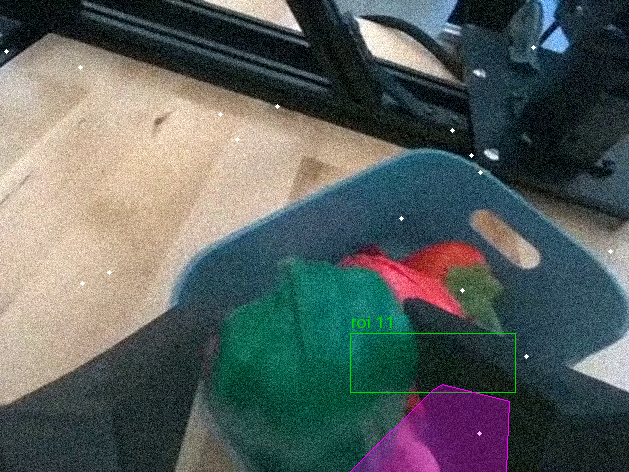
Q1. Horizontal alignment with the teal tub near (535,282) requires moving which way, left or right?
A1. right

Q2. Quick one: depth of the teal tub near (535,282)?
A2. 18 centimeters

